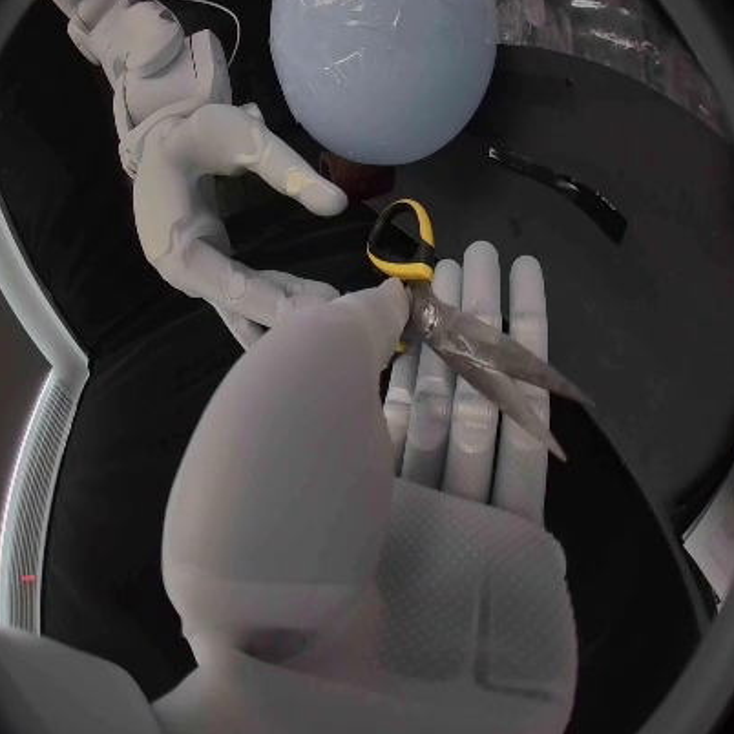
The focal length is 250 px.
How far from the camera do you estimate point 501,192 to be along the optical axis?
0.641 ft

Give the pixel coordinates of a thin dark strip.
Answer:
(592, 199)

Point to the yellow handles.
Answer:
(400, 245)

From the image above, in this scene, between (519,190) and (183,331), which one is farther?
(183,331)

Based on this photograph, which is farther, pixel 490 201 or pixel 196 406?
pixel 196 406

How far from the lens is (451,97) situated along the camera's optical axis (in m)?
0.116

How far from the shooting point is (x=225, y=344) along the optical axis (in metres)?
0.766

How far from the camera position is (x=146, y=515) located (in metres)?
0.481

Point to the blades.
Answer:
(497, 362)

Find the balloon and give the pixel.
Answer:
(384, 28)

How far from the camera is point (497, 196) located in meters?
0.201

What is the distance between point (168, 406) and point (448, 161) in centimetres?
92.6

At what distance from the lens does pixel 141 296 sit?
0.924 meters

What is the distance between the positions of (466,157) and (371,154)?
0.127 meters

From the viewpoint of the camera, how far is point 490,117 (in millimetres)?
167

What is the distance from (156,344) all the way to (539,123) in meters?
1.304

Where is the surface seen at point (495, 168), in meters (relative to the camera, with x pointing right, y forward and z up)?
(0.125, 0.188, 0.149)

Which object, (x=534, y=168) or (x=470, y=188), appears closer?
(x=534, y=168)

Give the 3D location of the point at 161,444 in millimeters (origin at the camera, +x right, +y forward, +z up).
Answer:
(-638, 596, -202)

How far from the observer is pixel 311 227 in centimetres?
102.5

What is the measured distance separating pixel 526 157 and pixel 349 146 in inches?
5.88
